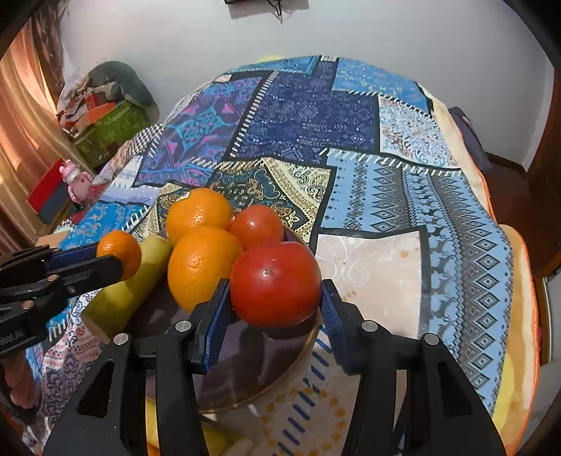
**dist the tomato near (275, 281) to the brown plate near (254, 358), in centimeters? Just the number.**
7.3

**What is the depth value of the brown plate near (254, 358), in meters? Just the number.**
0.128

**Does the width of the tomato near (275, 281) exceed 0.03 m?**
yes

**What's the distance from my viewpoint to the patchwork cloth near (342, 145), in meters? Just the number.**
0.260

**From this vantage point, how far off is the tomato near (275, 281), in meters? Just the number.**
0.094

